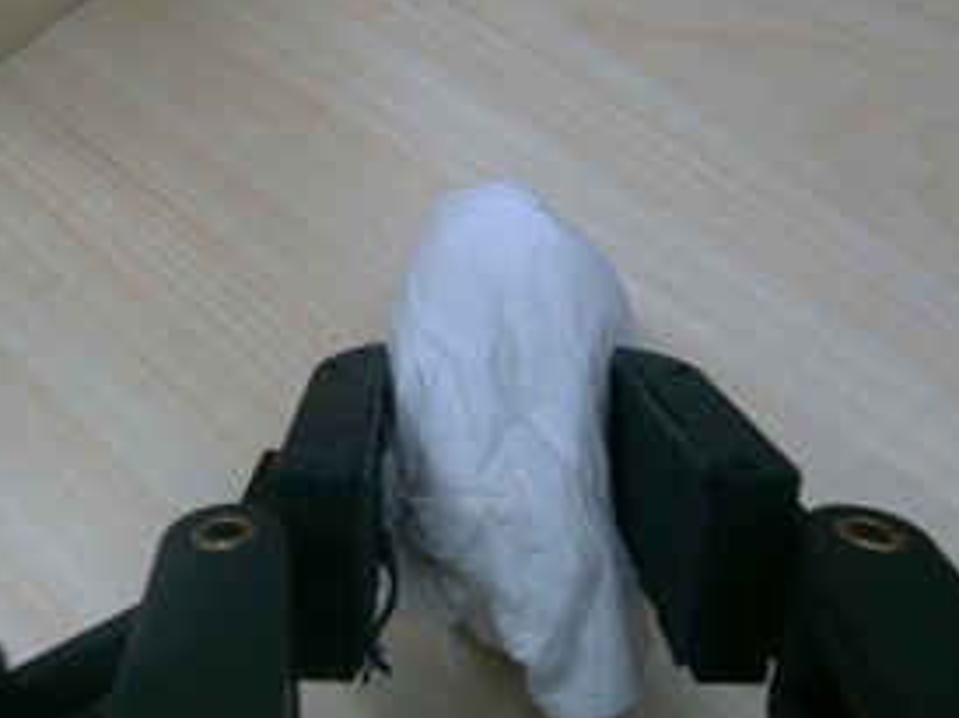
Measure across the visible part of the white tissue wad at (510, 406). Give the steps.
Physical size ≈ 6.2 cm
Opposite edges: (505, 183), (516, 659)
Size in the image = sqrt((516 - 505)^2 + (659 - 183)^2) = 476 px
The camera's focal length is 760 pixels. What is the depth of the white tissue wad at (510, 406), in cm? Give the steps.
Distance = focal length * physical size / size in the image = 760 * 6.2 / 476 = 9.9 cm
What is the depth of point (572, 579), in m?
0.08
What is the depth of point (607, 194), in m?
0.15
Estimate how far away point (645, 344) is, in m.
0.14
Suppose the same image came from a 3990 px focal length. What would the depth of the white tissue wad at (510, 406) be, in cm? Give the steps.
Distance = focal length * physical size / size in the image = 3990 * 6.2 / 476 = 52.0 cm
